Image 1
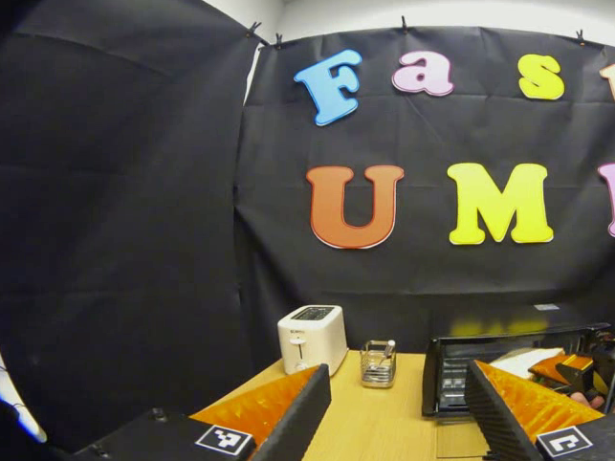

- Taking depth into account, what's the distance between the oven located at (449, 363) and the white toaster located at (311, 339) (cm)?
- 29.4 centimetres
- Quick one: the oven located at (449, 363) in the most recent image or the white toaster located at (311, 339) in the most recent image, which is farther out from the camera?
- the white toaster
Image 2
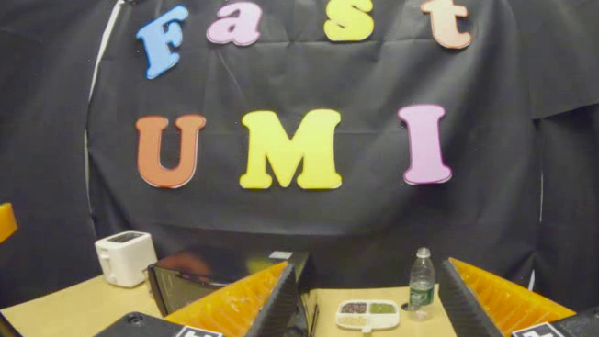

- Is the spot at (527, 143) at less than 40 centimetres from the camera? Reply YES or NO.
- NO
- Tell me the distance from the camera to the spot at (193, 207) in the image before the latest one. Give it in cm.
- 85.8 centimetres
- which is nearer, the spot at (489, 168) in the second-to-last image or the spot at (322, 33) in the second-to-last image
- the spot at (489, 168) in the second-to-last image
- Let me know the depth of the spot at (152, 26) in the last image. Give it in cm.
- 106.5 centimetres
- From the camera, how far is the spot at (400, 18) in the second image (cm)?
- 102.5 centimetres
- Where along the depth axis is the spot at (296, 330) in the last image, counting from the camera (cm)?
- 53.2 centimetres
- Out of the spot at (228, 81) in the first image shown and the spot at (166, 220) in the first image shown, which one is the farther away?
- the spot at (228, 81) in the first image shown
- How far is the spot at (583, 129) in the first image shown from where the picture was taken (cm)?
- 65.3 centimetres
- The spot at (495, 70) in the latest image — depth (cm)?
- 92.9 centimetres
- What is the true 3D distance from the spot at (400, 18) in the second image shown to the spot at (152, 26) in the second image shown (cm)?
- 109.1 centimetres
